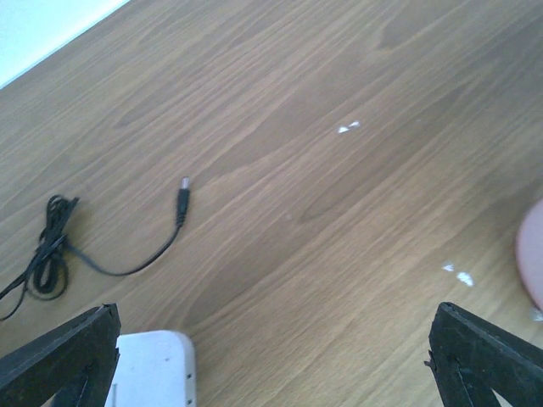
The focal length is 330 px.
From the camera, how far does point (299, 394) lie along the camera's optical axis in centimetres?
18.1

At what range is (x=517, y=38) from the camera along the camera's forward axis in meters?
0.247

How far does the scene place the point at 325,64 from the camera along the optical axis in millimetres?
264

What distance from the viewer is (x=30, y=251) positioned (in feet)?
0.782

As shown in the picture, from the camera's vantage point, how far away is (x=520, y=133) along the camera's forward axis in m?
0.219

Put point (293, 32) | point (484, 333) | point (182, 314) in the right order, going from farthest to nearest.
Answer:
1. point (293, 32)
2. point (182, 314)
3. point (484, 333)

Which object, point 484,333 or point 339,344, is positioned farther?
point 339,344

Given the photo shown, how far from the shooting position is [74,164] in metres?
0.262

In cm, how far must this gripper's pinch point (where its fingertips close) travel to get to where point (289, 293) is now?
10.9

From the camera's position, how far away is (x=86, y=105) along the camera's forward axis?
0.284 metres

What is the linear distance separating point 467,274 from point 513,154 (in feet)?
0.288

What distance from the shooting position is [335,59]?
0.866 ft

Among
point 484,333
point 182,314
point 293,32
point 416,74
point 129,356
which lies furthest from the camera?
point 293,32

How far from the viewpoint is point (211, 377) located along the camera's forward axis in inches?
7.51

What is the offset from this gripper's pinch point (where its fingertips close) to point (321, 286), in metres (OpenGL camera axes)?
(0.030, -0.014, -0.106)

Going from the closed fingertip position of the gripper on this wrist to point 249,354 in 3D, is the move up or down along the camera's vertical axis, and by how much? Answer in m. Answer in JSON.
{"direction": "down", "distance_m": 0.051}

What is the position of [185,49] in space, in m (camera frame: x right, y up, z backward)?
(-0.075, 0.139, -0.292)

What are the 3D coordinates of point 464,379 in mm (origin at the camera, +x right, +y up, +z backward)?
(47, -42, -80)

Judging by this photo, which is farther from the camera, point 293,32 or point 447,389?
point 293,32

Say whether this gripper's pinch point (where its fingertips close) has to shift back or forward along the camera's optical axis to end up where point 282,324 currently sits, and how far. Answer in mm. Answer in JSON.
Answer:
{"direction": "forward", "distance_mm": 101}

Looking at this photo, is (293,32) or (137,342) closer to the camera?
(137,342)

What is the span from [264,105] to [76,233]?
0.168m

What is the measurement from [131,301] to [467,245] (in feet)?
0.694

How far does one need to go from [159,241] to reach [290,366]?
117 millimetres

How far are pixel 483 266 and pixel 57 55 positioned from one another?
392 millimetres

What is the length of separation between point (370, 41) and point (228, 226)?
0.187 meters

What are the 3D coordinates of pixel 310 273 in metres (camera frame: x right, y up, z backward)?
(0.025, -0.041, -0.205)
